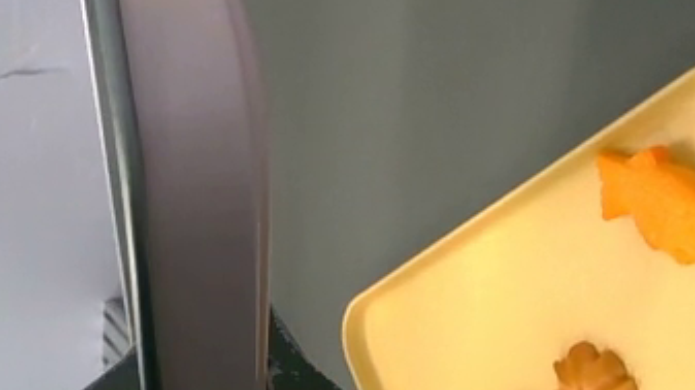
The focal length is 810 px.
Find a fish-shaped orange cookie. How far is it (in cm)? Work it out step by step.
Location: (681, 211)
Edges: (643, 237), (685, 166)
Span in pixels = √((685 - 643)² + (237 - 166)²) = 82 px
Actual span ≈ 3.3 cm
Depth = focal length · actual span / span in pixels = 810 · 3.3 / 82 = 32.6 cm
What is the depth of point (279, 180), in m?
0.564
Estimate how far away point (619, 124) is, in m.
0.324
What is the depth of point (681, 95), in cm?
30.8
